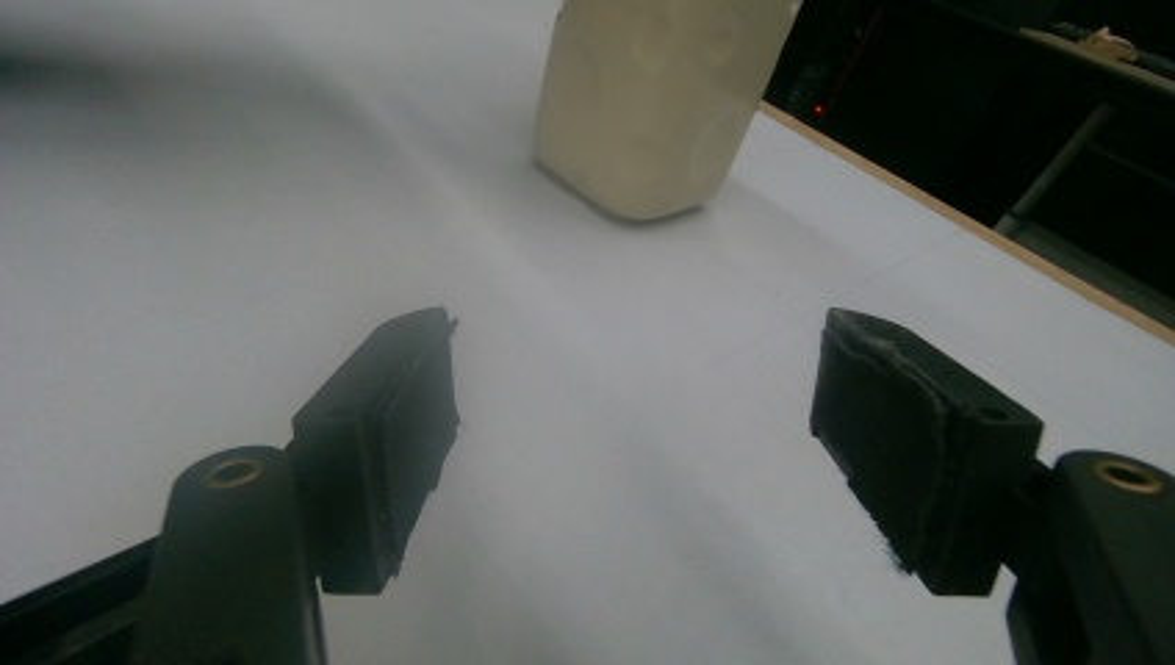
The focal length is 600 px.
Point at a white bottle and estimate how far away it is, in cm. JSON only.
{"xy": [658, 62], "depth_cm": 22.8}
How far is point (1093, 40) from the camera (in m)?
1.031
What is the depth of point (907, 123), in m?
1.586
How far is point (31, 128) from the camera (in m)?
0.220
